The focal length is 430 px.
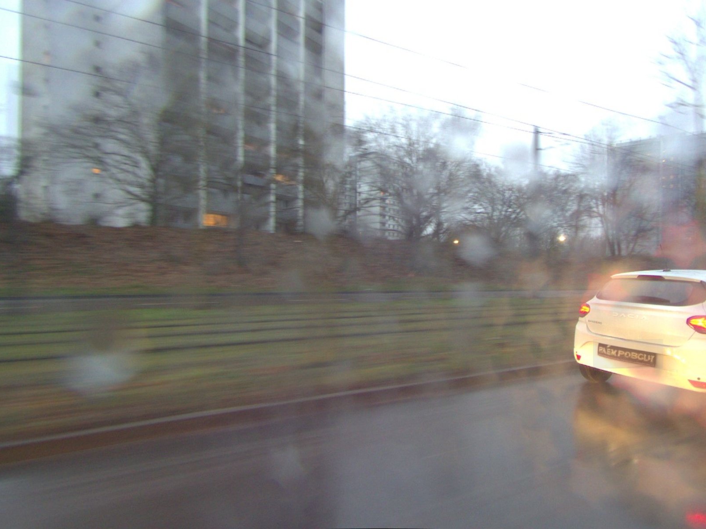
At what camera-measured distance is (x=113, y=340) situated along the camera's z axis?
297 inches

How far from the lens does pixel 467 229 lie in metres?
39.8

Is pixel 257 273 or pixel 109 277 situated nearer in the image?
pixel 109 277

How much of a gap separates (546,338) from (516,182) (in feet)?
135

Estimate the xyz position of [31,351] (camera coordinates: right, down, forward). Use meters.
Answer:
(-4.65, 1.22, 6.66)

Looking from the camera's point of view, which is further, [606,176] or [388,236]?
[388,236]

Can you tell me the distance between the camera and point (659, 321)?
3969mm

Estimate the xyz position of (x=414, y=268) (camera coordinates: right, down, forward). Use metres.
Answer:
(4.42, 0.28, 30.85)

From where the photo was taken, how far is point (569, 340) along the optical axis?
4.62 metres

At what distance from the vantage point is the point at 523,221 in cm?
4489

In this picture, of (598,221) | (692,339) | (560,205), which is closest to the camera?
(692,339)

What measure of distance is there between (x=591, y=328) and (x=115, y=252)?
954 inches

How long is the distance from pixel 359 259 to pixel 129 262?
13759 mm

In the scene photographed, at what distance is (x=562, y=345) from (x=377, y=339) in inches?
136

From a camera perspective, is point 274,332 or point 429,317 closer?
point 274,332

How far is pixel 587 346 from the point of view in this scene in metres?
4.47

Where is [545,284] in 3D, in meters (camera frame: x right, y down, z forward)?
(14.76, 1.44, 32.34)

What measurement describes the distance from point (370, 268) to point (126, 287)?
14.3 meters

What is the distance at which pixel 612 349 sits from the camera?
13.9ft

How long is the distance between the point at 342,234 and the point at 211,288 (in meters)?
13.2

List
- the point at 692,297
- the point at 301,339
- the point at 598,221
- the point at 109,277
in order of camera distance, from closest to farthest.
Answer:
the point at 692,297 → the point at 301,339 → the point at 109,277 → the point at 598,221

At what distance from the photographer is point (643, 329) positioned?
404cm

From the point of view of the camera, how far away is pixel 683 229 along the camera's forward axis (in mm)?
10488
